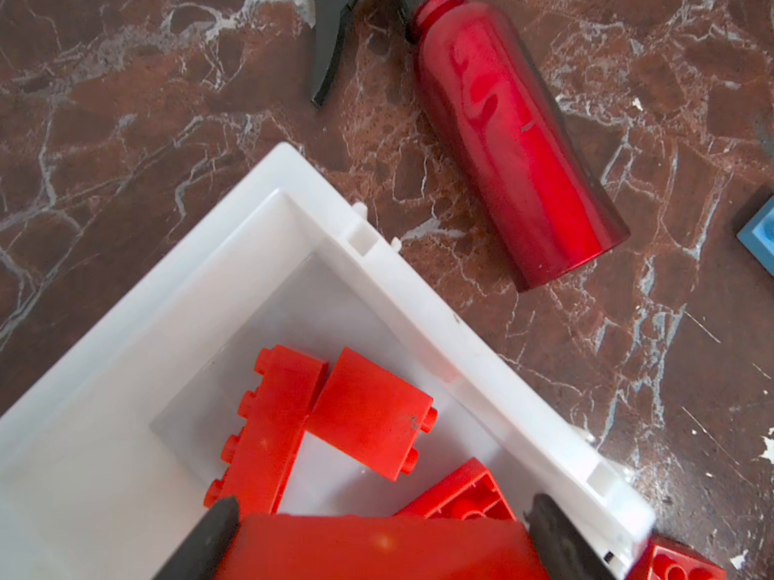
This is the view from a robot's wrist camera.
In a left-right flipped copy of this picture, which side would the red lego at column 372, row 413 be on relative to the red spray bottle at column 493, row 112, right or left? right
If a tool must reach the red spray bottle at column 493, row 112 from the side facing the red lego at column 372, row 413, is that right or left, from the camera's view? left
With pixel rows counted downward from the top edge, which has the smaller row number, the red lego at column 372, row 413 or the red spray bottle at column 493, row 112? the red spray bottle
